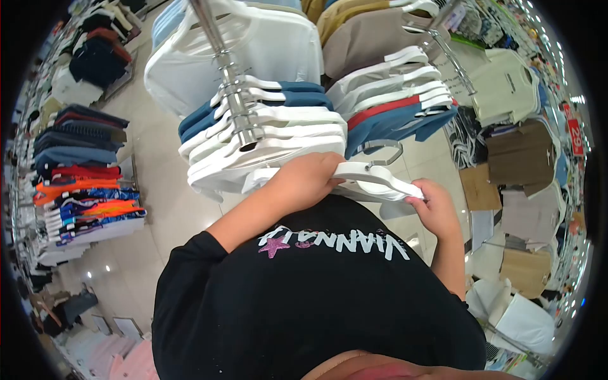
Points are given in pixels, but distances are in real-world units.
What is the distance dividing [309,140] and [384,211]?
355mm

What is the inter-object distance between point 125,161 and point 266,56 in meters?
2.099

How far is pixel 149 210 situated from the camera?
1524 mm

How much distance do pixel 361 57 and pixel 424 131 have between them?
491mm

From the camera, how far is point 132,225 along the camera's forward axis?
43.44 inches

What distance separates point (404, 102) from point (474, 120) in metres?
1.843

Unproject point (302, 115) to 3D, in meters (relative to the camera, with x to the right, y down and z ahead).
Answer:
(0.002, -0.187, 0.430)

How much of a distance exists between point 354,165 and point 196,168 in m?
0.402

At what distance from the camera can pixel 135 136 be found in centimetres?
151.2

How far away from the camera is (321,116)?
1.508 feet

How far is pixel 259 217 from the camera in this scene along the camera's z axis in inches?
12.16

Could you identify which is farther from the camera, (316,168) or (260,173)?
(260,173)

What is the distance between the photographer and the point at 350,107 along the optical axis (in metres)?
0.565

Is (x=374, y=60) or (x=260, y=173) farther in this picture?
(x=374, y=60)

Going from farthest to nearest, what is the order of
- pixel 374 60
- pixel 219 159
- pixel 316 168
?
pixel 374 60
pixel 219 159
pixel 316 168

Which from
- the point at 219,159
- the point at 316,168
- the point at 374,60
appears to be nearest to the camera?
the point at 316,168

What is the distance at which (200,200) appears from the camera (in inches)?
59.79

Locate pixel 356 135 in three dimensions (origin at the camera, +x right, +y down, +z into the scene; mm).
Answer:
(173, -192, 583)

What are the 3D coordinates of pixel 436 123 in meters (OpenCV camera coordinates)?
(0.595, -0.317, 0.669)

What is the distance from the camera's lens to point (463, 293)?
0.267 m

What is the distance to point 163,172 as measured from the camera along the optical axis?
1.527 metres

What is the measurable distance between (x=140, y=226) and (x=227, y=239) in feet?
4.989
